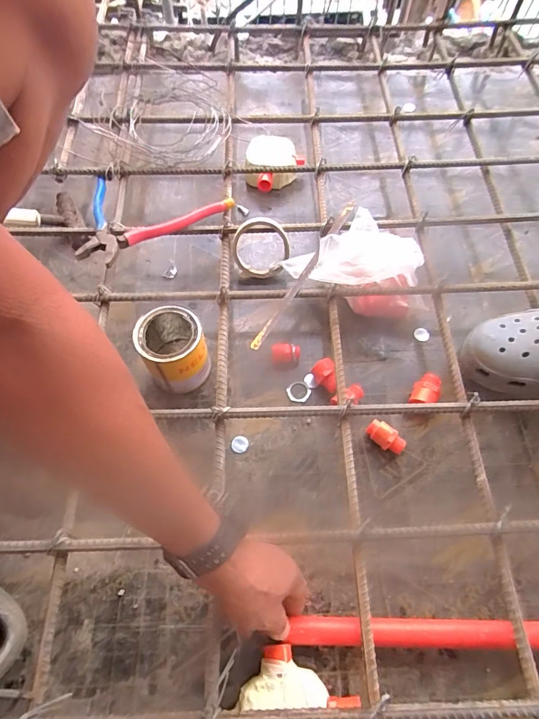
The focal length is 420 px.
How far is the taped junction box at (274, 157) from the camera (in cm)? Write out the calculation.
Endpoints: (245, 162), (304, 162)
Physical size ≈ 10.9 cm
Apparent size = 304 − 245 = 59 px
Distance from the camera = focal length × physical size / apparent size = 420 × 10.9 / 59 = 77.6 cm
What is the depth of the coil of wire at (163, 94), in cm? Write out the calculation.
Endpoints: (80, 119), (231, 118)
Physical size ≈ 26.6 cm
Apparent size = √((231 − 80)² + (119 − 118)²) = 151 px
Distance from the camera = focal length × physical size / apparent size = 420 × 26.6 / 151 = 74.0 cm
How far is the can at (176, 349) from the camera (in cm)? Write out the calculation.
Endpoints: (173, 305), (173, 393)
Physical size ≈ 11.7 cm
Apparent size = 393 − 305 = 88 px
Distance from the camera = focal length × physical size / apparent size = 420 × 11.7 / 88 = 55.8 cm
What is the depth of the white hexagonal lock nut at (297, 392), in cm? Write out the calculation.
Endpoints: (285, 391), (311, 391)
Physical size ≈ 3.6 cm
Apparent size = 311 − 285 = 26 px
Distance from the camera = focal length × physical size / apparent size = 420 × 3.6 / 26 = 58.2 cm
